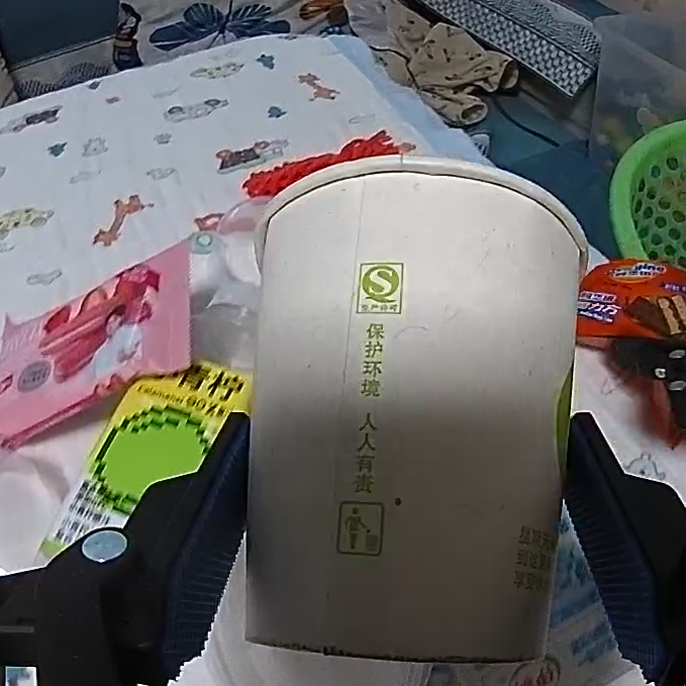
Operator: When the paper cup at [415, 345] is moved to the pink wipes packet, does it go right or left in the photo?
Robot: Left.
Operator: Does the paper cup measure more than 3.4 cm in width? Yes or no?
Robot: Yes.
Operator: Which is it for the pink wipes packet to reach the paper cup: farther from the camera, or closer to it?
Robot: Closer.
